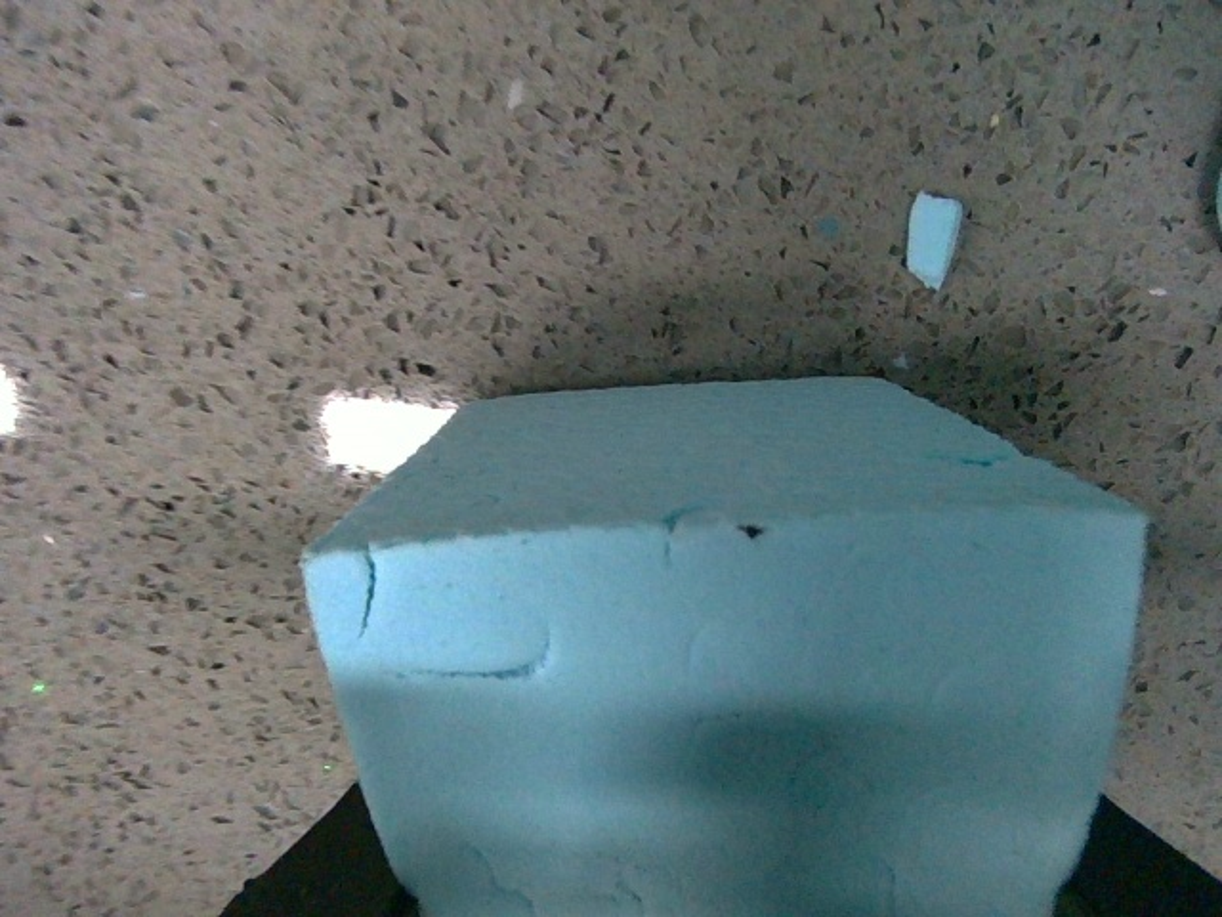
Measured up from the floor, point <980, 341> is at 0in.
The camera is 4in above the floor.
